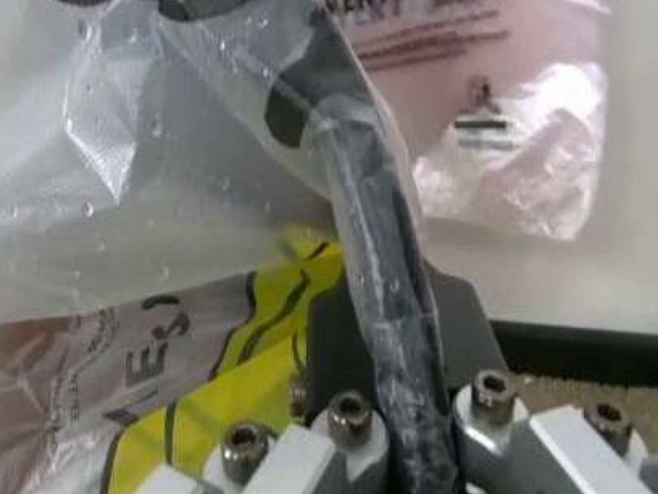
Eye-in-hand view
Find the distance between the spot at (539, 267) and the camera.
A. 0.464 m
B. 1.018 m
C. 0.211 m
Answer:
A
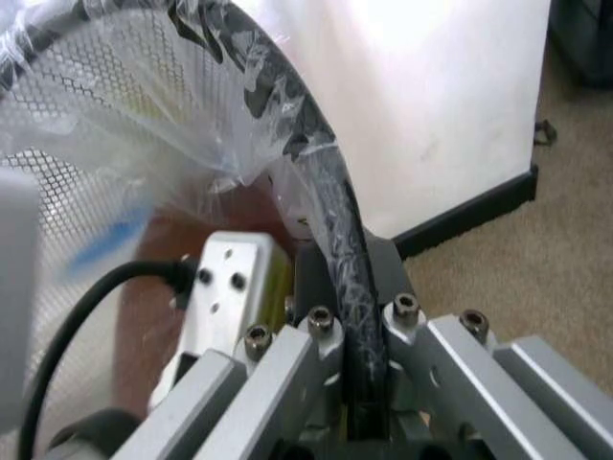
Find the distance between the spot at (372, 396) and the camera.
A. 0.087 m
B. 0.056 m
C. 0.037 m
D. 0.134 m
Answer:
A
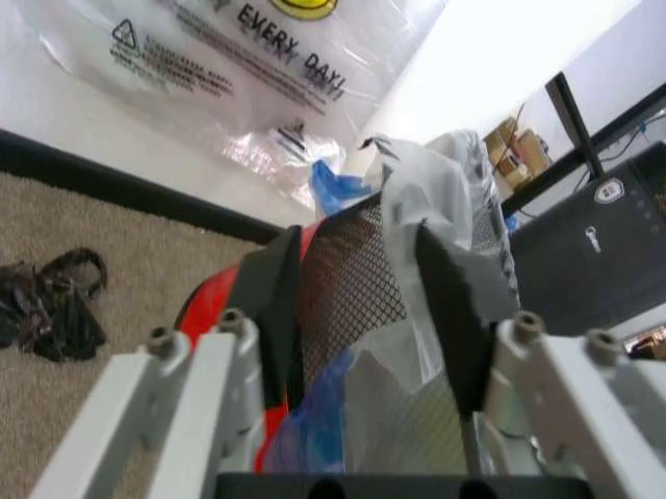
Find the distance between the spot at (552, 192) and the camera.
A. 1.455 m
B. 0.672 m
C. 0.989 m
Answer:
A
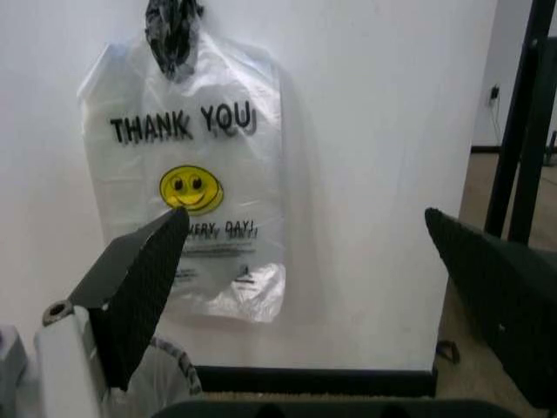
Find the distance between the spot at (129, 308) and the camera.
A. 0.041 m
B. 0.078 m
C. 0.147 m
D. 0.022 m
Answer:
B
